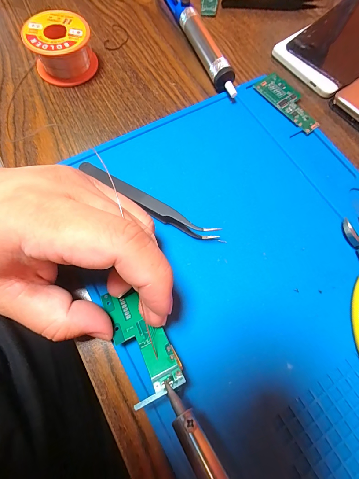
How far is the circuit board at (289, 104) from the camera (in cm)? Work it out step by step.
Endpoints: (262, 78), (318, 127)
Real size ≈ 6.7 cm
Apparent size = √((318 − 262)² + (127 − 78)²) = 74 px
Focal length ≈ 250 px
Distance = focal length × real size / apparent size = 250 × 6.7 / 74 = 22.6 cm
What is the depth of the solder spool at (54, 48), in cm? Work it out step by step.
Endpoints: (21, 36), (90, 36)
Real size ≈ 6.1 cm
Apparent size = 90 − 21 = 69 px
Distance = focal length × real size / apparent size = 250 × 6.1 / 69 = 22.1 cm
